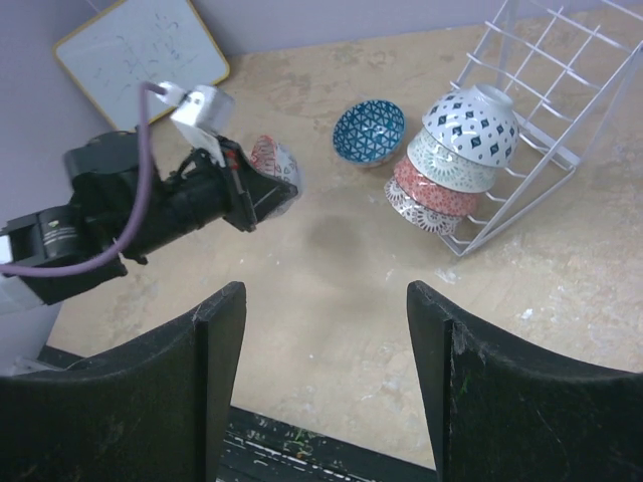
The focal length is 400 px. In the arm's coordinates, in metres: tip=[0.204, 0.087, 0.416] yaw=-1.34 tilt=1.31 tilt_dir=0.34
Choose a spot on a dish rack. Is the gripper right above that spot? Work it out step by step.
Dish rack: pixel (553, 150)
Where the gripper would land: (445, 373)
Error right in the image ≈ 0.152 m
Error up in the image ≈ 0.218 m
Image right, in the arm's axes = (cos(yaw), sin(yaw)) = (cos(-1.34), sin(-1.34)) = (0.229, -0.973)
Image up, in the arm's axes = (-sin(yaw), cos(yaw)) = (0.973, 0.229)
Move = error right · image right + error up · image up = 0.152 · (0.229, -0.973) + 0.218 · (0.973, 0.229) = (0.247, -0.098) m
New position = tip + move = (0.204, 0.087) + (0.247, -0.098) = (0.451, -0.011) m
Length of the move = √(0.247² + (-0.098)²) = 0.266 m
Lined up (within 0.02 m)? 0.266 ≥ 0.02, so no
